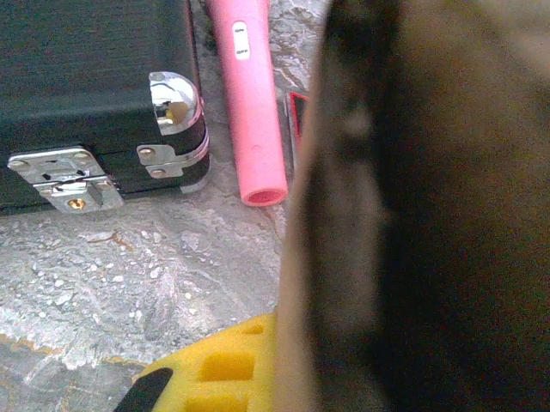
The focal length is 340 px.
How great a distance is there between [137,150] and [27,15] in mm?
65

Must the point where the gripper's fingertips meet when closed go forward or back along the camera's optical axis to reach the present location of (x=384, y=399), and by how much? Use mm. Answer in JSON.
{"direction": "back", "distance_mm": 38}

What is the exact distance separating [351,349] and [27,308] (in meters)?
0.138

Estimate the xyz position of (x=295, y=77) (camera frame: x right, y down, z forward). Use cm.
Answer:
(1.0, -8.1, 21.1)

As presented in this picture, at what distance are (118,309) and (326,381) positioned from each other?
111mm

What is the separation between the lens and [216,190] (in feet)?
0.556

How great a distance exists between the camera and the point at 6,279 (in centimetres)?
14.3

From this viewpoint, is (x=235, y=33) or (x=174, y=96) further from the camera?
(x=235, y=33)

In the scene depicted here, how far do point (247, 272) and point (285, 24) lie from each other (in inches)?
7.14

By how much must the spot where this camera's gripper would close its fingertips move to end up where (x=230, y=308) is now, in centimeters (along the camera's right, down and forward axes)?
(-2.2, 0.8, 5.0)

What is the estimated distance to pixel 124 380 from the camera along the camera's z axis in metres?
0.128

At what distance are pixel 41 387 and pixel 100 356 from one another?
22mm

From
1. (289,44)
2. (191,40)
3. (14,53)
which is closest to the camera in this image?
(14,53)

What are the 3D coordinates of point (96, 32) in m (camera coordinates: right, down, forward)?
(-0.066, -0.063, 0.121)

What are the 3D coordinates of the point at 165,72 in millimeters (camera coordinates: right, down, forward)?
(-39, -46, 114)

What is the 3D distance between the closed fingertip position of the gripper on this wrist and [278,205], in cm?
8.2

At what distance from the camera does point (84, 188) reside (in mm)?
127

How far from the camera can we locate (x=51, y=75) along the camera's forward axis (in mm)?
111

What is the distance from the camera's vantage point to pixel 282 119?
7.37 inches

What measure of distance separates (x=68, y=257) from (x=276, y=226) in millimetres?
94

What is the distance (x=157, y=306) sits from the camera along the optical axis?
0.463 feet

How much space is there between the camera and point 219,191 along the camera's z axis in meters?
0.169

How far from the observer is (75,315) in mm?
138

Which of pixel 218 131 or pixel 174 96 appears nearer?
pixel 174 96

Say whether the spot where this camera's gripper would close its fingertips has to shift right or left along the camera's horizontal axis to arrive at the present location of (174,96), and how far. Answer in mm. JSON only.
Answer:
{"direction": "left", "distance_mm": 37}

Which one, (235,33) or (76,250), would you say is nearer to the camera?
(76,250)

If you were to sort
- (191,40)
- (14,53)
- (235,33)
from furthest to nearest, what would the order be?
(235,33) > (191,40) > (14,53)
